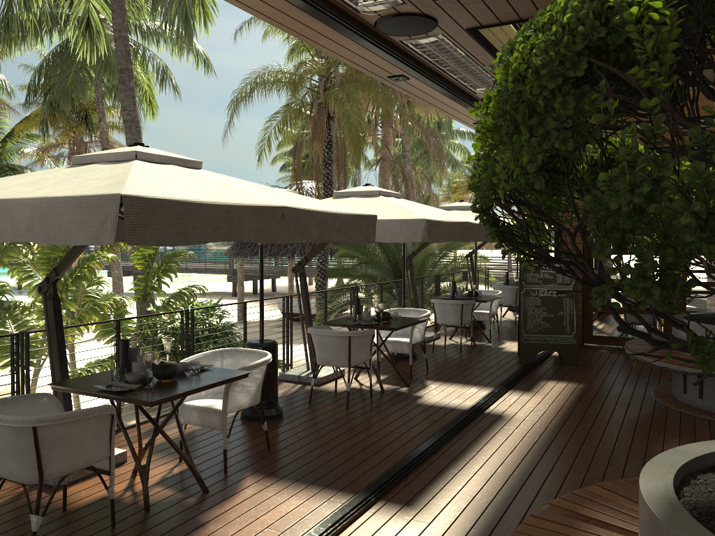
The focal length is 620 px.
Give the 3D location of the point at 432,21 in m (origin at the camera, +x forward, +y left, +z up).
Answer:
(3.64, -0.44, 1.38)

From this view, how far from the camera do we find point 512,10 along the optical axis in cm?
348

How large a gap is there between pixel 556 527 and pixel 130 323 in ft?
37.3

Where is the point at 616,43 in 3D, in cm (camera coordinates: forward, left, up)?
(124, -52, 43)

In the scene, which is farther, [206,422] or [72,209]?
[206,422]

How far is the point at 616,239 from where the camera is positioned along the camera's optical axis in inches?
50.4

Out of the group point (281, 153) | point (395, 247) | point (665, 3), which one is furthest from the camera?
point (281, 153)

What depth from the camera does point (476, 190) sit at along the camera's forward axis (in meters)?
1.83

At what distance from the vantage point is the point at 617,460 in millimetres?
4734

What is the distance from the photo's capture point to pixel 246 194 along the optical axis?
362 cm

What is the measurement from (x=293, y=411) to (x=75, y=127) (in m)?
23.1

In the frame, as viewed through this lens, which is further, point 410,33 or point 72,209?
point 410,33

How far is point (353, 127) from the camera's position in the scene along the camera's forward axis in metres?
14.5

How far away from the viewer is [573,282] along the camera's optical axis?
8506mm

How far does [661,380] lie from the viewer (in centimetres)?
742

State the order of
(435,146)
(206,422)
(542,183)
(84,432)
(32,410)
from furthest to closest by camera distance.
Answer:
(435,146) > (206,422) > (32,410) > (84,432) > (542,183)

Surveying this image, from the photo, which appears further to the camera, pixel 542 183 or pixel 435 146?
pixel 435 146

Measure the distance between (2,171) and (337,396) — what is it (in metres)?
30.6

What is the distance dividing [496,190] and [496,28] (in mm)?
3112

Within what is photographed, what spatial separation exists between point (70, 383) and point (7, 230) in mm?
1473

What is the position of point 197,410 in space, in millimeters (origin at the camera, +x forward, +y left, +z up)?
(4580, 1185, -1144)

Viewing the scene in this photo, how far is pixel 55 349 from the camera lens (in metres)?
4.54

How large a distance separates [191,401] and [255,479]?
79 centimetres
